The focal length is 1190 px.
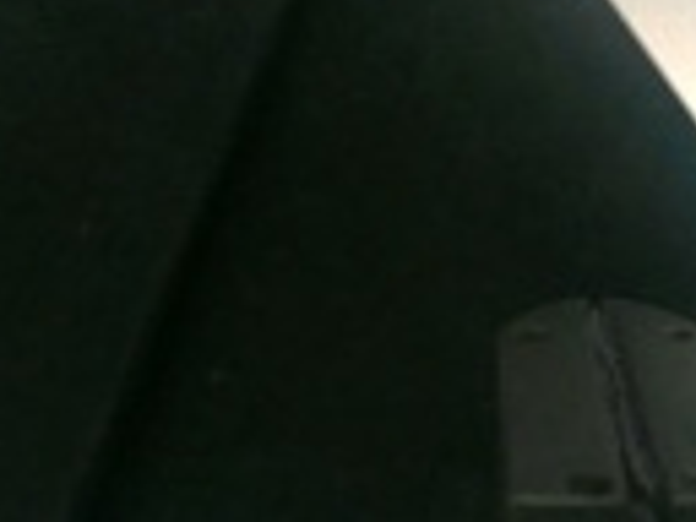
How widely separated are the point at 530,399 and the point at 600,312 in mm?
16

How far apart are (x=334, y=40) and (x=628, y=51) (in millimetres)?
32

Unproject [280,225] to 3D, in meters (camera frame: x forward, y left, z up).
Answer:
(0.109, 0.006, 0.003)

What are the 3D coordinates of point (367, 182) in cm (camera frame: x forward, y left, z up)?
(11.3, -0.2, 0.7)

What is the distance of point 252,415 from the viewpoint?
0.316ft

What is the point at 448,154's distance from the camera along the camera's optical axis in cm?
11.6

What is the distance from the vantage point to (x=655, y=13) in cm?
13.8

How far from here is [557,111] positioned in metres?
0.120

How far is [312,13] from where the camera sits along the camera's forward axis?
0.433ft

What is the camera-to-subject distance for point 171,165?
0.364ft

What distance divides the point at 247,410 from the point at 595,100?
0.051m

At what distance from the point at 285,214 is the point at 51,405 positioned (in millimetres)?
27

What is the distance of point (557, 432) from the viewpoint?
78 millimetres

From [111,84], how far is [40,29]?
0.45 inches

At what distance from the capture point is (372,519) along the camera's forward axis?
91mm

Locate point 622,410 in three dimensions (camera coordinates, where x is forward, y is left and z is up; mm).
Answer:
(82, -20, -11)

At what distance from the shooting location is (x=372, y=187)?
0.369 feet
